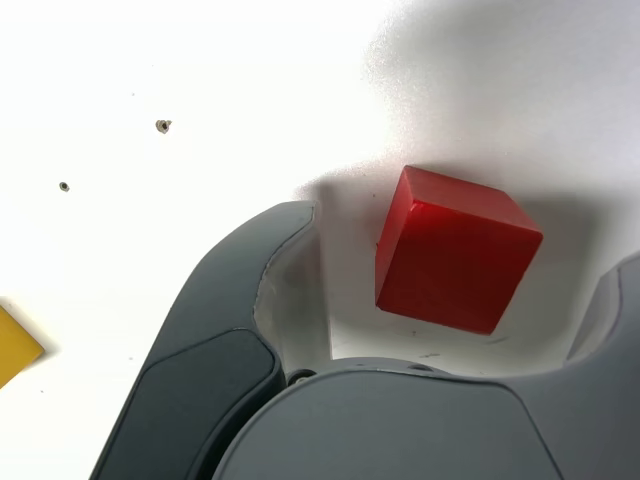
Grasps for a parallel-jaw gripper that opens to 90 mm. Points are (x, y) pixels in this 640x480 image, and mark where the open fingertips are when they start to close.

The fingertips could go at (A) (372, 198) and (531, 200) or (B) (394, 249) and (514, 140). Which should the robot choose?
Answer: A

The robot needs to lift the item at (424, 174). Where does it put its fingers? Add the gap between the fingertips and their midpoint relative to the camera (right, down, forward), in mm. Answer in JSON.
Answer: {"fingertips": [[389, 314], [486, 129]], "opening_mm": 81, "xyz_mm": [43, -3, 146]}

